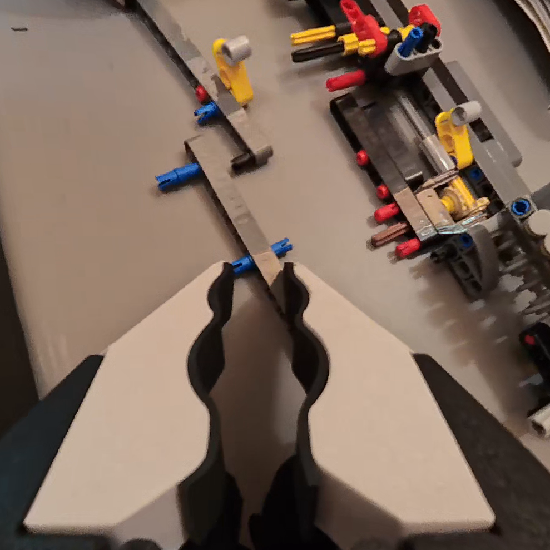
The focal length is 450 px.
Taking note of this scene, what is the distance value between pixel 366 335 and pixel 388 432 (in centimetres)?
2.8

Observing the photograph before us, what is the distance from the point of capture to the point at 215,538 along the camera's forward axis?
4.96 inches

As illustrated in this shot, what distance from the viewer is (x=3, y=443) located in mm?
72

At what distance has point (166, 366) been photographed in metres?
0.090

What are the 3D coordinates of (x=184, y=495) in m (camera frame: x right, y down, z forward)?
(-0.014, 0.034, 0.065)

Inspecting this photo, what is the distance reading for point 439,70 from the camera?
20.1 centimetres

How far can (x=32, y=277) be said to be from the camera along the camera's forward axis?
5.69 inches

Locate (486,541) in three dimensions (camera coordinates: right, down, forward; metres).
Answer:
(0.029, 0.037, 0.059)

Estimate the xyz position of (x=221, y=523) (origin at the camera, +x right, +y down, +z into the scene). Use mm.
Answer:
(-16, 76, 128)

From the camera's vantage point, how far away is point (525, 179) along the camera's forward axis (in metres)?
0.199

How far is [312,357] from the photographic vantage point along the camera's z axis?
0.325ft

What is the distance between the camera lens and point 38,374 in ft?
0.441

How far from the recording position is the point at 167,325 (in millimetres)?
102
